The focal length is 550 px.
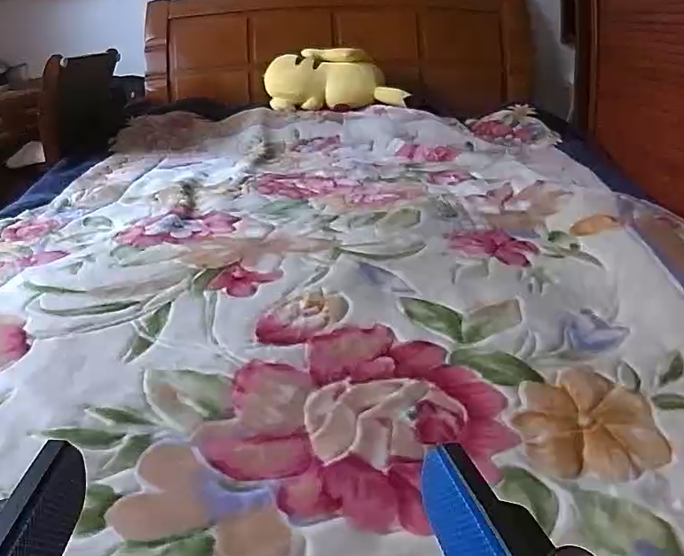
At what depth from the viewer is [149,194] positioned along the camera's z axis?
93.8 cm

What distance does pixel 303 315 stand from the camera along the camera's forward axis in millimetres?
518

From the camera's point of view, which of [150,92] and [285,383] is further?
[150,92]

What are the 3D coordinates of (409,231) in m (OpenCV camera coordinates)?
(0.088, -0.059, 0.722)

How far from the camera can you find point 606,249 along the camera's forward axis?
0.61m

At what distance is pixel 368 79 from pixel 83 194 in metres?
0.89

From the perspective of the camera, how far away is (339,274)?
1.998 ft

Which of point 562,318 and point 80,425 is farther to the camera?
point 562,318

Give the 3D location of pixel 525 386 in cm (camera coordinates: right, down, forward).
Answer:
(14.5, 8.1, 41.6)

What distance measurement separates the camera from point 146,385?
404 millimetres

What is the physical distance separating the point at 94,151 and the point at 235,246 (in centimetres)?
85.3

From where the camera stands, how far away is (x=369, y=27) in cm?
165.1

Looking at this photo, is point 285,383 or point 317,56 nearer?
point 285,383

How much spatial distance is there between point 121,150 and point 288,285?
0.98m

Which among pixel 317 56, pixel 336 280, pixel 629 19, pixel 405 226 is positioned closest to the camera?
pixel 336 280

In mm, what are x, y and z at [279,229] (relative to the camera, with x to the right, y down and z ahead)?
(-82, -65, 744)

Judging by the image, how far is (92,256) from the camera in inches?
25.77

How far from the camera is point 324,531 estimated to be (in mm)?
281

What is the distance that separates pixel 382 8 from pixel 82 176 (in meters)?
1.08

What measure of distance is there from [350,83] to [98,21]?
0.94 metres

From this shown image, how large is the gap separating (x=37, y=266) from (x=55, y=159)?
726 millimetres

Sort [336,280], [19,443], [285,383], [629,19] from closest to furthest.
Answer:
[19,443], [285,383], [336,280], [629,19]

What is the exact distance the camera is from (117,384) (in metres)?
0.40
